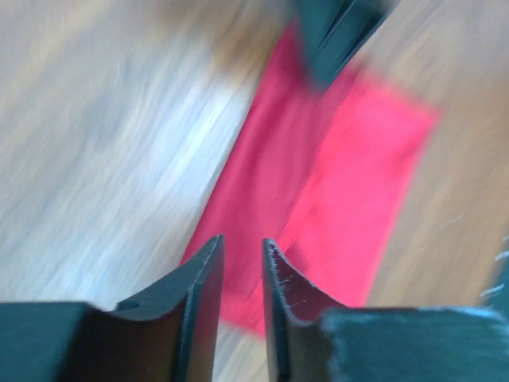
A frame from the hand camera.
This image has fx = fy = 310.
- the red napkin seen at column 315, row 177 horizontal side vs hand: right
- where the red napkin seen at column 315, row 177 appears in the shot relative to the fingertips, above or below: above
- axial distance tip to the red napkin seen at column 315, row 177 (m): 0.099
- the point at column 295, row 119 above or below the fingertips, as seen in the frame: above
